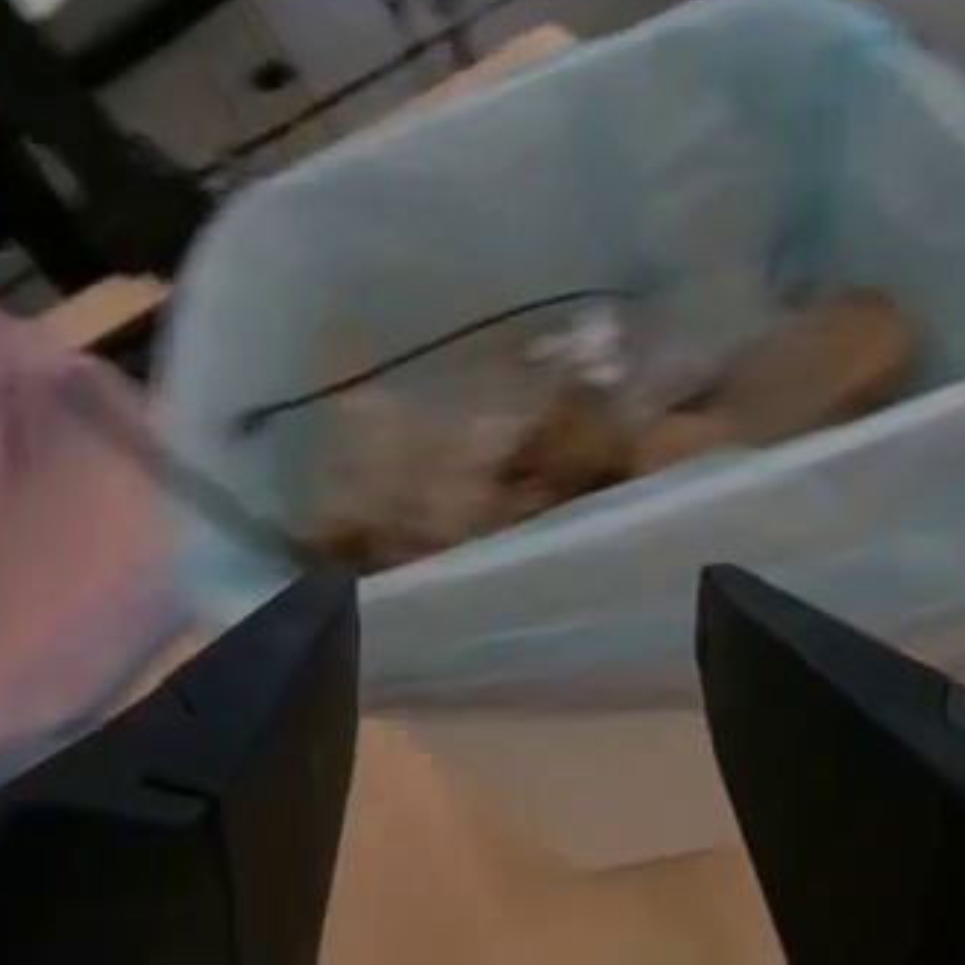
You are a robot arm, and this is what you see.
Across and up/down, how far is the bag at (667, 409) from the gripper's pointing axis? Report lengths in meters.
Right 0.069 m and down 0.052 m.
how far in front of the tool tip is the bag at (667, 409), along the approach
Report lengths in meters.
0.221 m.
